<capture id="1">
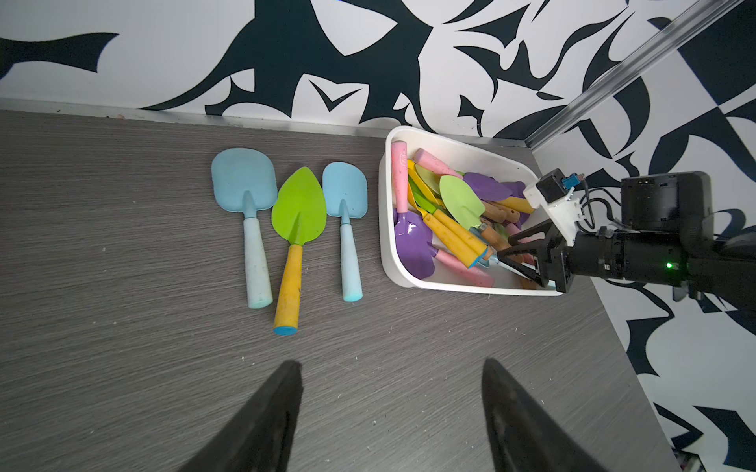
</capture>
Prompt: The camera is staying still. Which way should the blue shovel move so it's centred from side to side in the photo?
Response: Right.

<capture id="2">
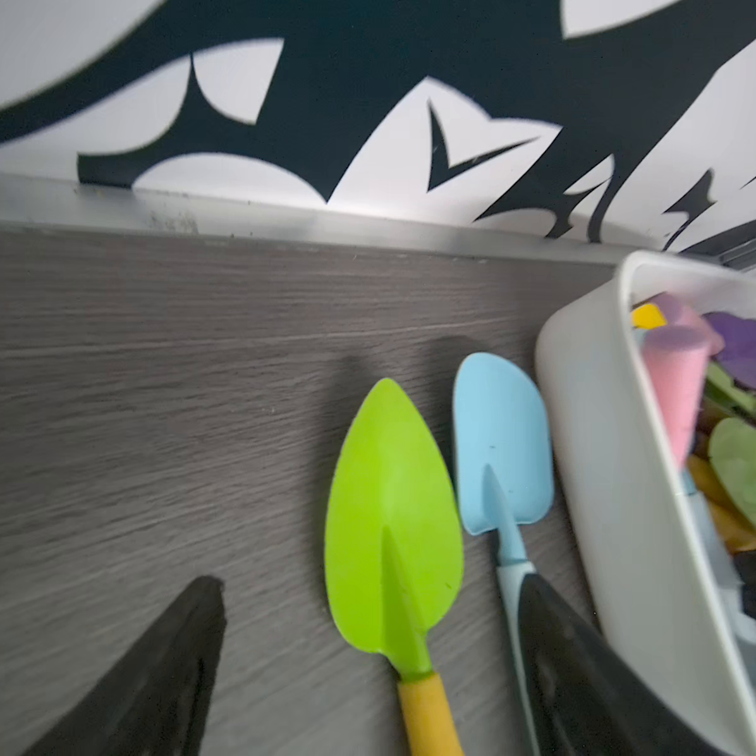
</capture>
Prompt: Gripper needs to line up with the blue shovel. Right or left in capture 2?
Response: Right.

